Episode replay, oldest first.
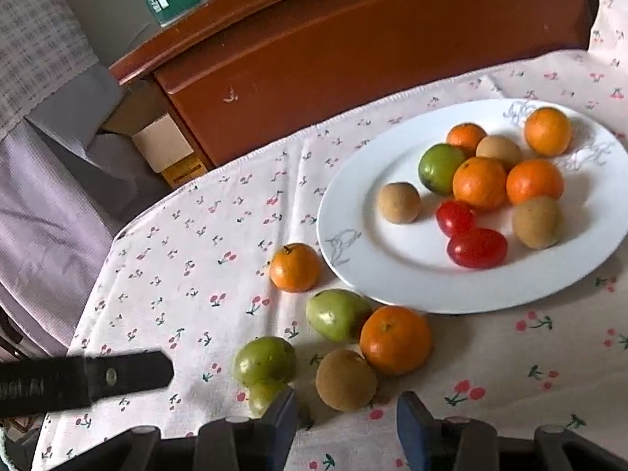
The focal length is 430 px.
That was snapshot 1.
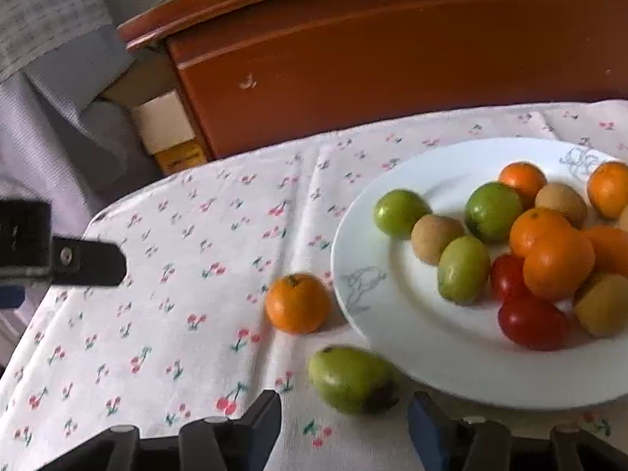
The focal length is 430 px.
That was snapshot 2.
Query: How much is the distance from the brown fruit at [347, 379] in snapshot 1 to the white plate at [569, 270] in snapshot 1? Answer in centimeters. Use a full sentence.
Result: The real-world distance between the brown fruit at [347, 379] in snapshot 1 and the white plate at [569, 270] in snapshot 1 is approximately 11.6 centimetres.
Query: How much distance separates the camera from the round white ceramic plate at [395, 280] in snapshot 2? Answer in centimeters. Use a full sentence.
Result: The image puts the round white ceramic plate at [395, 280] in snapshot 2 at a depth of 21.2 centimetres.
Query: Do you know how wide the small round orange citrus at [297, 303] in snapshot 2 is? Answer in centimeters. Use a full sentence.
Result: A grasp on the small round orange citrus at [297, 303] in snapshot 2 requires a jaw opening of about 3.4 centimetres.
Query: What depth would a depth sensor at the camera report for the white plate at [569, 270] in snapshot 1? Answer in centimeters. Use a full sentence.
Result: The white plate at [569, 270] in snapshot 1 sits 18.4 centimetres from the camera.
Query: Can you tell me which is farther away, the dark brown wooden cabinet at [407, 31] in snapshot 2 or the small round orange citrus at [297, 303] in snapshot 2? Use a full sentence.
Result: Of the dark brown wooden cabinet at [407, 31] in snapshot 2 and the small round orange citrus at [297, 303] in snapshot 2, the camera is farther from the dark brown wooden cabinet.
